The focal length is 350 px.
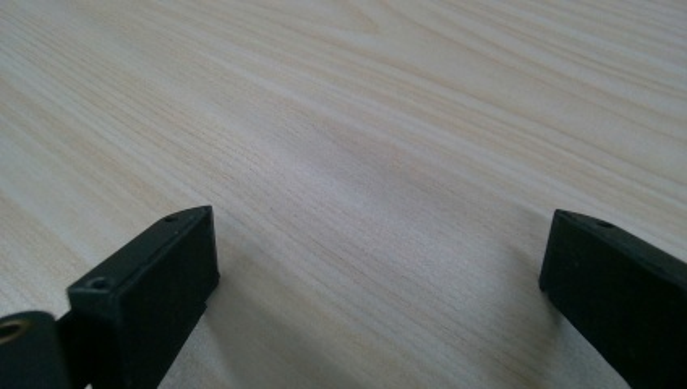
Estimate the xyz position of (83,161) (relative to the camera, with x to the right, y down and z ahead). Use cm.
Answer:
(-8.7, -1.2, 11.7)

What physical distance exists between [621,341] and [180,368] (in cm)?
9.9

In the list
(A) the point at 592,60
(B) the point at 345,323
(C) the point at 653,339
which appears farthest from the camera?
(A) the point at 592,60

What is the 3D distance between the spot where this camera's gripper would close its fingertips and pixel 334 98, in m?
0.05

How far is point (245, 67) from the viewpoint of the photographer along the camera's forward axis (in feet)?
0.45

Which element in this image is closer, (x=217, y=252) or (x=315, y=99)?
(x=217, y=252)

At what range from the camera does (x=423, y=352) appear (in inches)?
3.58

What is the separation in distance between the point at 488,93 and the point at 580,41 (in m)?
0.05

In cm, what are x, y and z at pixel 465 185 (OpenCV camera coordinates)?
(4.0, -0.3, 11.3)

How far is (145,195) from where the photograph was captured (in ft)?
0.37

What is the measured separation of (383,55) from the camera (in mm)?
139

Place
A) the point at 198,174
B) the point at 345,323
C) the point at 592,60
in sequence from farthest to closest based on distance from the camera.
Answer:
the point at 592,60
the point at 198,174
the point at 345,323

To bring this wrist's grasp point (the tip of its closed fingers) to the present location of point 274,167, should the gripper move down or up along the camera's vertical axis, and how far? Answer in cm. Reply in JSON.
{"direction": "up", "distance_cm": 1.7}

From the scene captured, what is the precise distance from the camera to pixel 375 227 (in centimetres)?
10.6

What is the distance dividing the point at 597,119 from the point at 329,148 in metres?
0.10

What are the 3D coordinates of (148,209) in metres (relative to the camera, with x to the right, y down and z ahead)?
(-0.060, 0.004, 0.109)

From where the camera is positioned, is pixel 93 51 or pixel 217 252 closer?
pixel 217 252

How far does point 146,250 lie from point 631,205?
0.443 feet

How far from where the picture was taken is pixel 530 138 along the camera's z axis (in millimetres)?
121

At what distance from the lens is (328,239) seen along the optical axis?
4.13 inches

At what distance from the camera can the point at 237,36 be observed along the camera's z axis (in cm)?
14.5

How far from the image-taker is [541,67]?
137 millimetres

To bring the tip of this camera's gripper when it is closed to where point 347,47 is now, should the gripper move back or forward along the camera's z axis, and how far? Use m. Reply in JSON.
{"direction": "forward", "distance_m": 0.029}

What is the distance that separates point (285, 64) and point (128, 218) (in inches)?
3.10

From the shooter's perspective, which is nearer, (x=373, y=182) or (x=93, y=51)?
(x=373, y=182)

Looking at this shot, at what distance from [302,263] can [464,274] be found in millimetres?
46

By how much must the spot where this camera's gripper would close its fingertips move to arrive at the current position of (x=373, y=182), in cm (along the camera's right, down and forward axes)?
(0.1, -1.2, 0.1)
